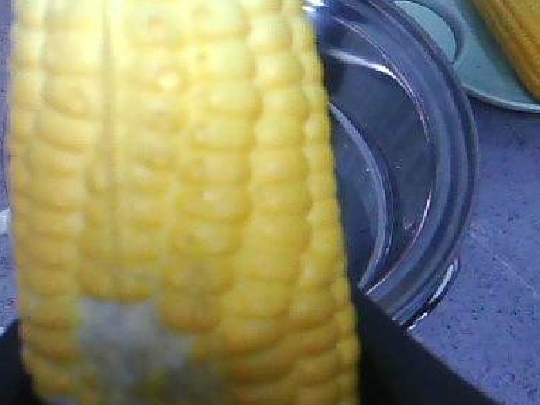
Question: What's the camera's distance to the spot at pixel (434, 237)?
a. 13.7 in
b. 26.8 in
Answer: a

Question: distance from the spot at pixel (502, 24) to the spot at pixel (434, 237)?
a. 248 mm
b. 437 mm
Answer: a

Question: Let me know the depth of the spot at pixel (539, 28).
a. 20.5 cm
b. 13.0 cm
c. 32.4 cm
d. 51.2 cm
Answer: d

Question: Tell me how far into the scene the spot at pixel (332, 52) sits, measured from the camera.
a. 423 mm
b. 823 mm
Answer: a

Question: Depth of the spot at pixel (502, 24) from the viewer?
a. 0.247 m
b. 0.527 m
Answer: b

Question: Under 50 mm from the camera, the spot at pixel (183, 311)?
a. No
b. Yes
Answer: a

